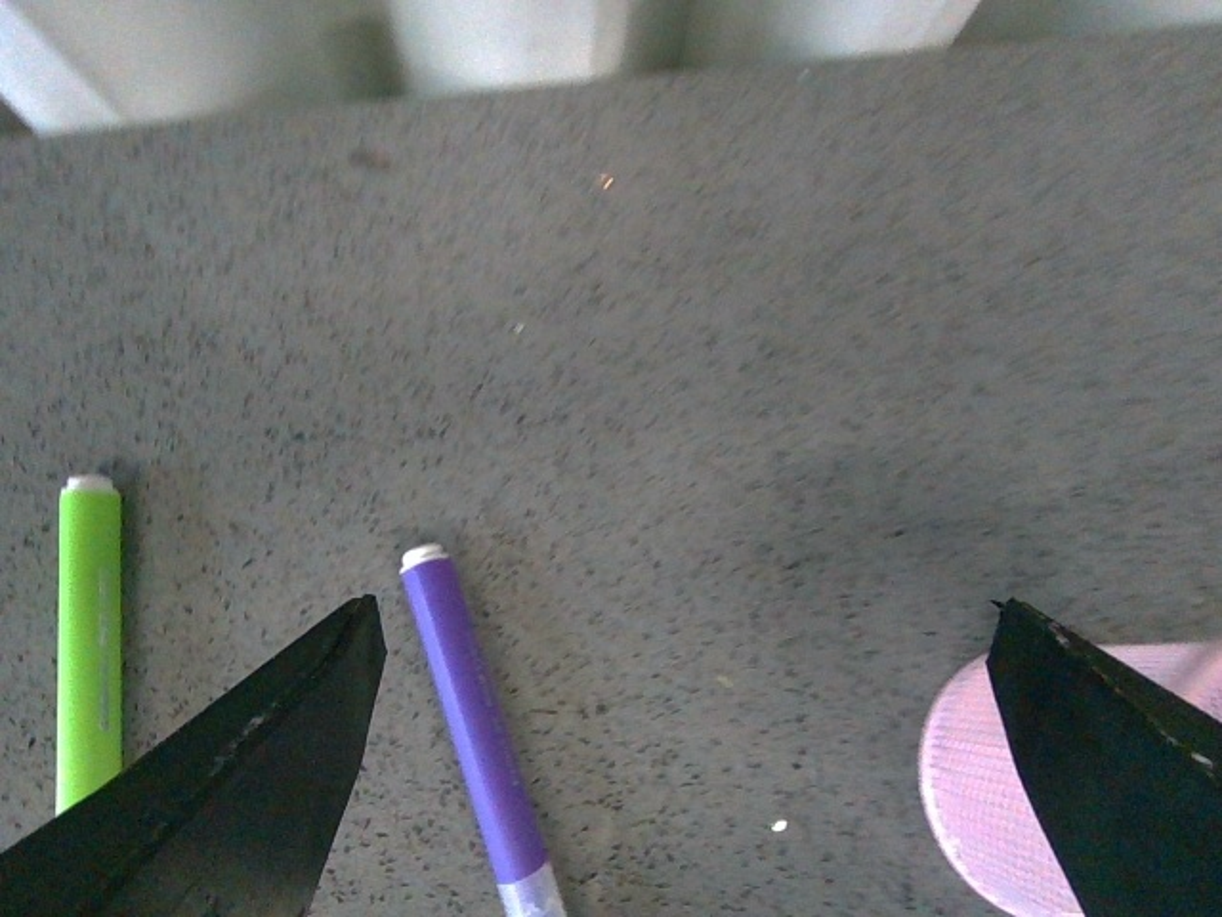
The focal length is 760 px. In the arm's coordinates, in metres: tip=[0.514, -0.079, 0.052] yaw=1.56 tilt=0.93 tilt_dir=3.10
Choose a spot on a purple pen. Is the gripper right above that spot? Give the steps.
Purple pen: at (527, 889)
Where the gripper would land: (611, 724)
Gap right in the image ≈ -0.024 m
Gap up in the image ≈ -0.044 m
Image right, in the arm's axes = (cos(yaw), sin(yaw)) = (cos(1.56), sin(1.56)) = (0.011, 1.000)
Image up, in the arm's axes = (-sin(yaw), cos(yaw)) = (-1.000, 0.011)
Move = gap right × image right + gap up × image up = -0.024 × (0.011, 1.000) + (-0.044) × (-1.000, 0.011) = (0.044, -0.024) m
New position = tip + move = (0.514, -0.079) + (0.044, -0.024) = (0.558, -0.103) m
Distance to move = √(0.044² + (-0.024)²) = 0.050 m
Lined up (within 0.02 m)? 0.050 ≥ 0.02, so no
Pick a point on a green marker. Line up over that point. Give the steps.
Green marker: at (90, 667)
Where the gripper would land: (611, 724)
Gap right in the image ≈ -0.149 m
Gap up in the image ≈ 0.010 m
Image right, in the arm's axes = (cos(yaw), sin(yaw)) = (cos(1.56), sin(1.56)) = (0.011, 1.000)
Image up, in the arm's axes = (-sin(yaw), cos(yaw)) = (-1.000, 0.011)
Move = gap right × image right + gap up × image up = -0.149 × (0.011, 1.000) + 0.010 × (-1.000, 0.011) = (-0.012, -0.149) m
New position = tip + move = (0.514, -0.079) + (-0.012, -0.149) = (0.502, -0.228) m
Distance to move = √((-0.012)² + (-0.149)²) = 0.149 m
Already lined up (within 0.02 m)? 0.149 ≥ 0.02, so no
